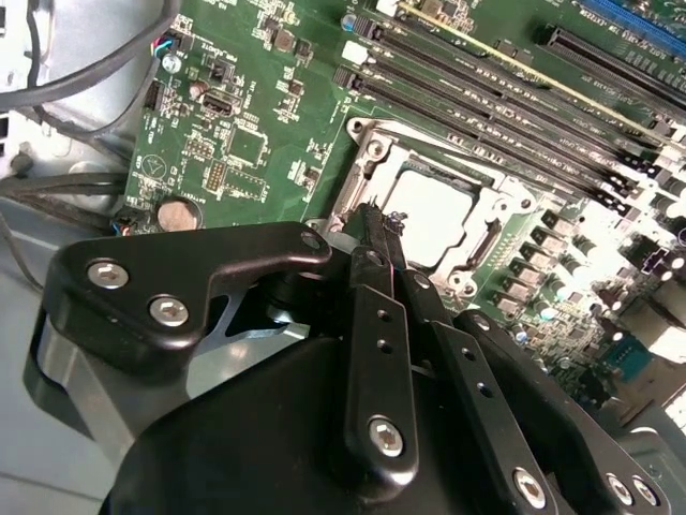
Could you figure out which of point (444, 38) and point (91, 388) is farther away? point (444, 38)
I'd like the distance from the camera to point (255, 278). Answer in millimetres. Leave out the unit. 99
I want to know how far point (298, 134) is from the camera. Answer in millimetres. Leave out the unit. 202
